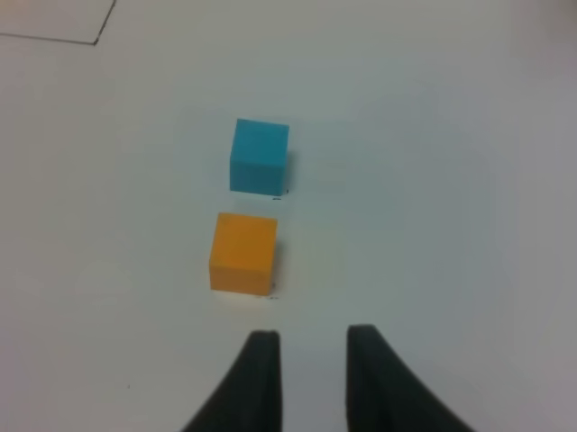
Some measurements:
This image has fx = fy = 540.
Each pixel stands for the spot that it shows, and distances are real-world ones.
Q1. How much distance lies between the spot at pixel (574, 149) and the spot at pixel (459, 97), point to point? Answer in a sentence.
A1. The spot at pixel (459, 97) lies at a distance from the spot at pixel (574, 149) of about 10.7 centimeters.

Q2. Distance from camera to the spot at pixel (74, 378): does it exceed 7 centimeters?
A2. yes

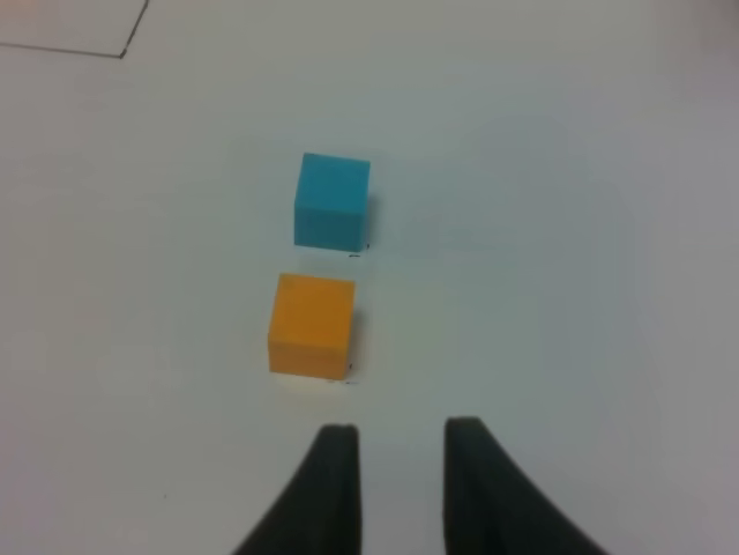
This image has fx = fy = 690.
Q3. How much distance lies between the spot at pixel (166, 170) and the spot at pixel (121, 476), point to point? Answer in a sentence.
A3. The spot at pixel (121, 476) lies at a distance from the spot at pixel (166, 170) of about 37.6 centimeters.

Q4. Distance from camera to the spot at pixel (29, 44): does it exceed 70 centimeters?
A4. no

